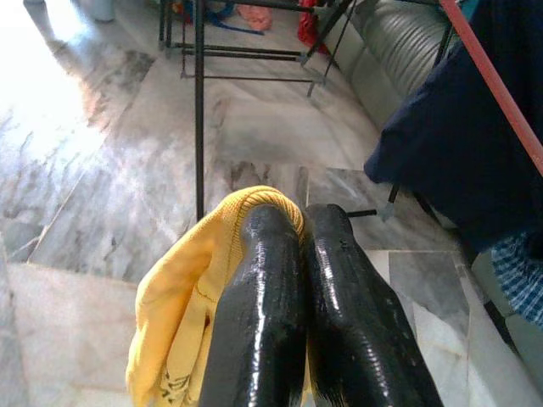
Prompt: Need depth of the spot at pixel (85, 17) from the camera. I need it in cm. No need to be exact.
Response: 123

Prompt: Of the spot at pixel (137, 384) and the spot at pixel (73, 31), which sits deeper in the scene?
Response: spot at pixel (73, 31)

Prompt: How far away from the viewer does the spot at pixel (13, 278) sit (cm)? No need to be exact.
Response: 69

Prompt: The spot at pixel (13, 278) to the spot at pixel (151, 97), how far (cm)? No need to be exact.
Response: 64

Prompt: Determine the distance from the spot at pixel (85, 17) to the spot at pixel (142, 312). I need it in cm. No need to be exact.
Response: 145

Prompt: What distance separates the spot at pixel (137, 384) from the spot at pixel (199, 192) (cm)? No need to be exact.
Response: 62

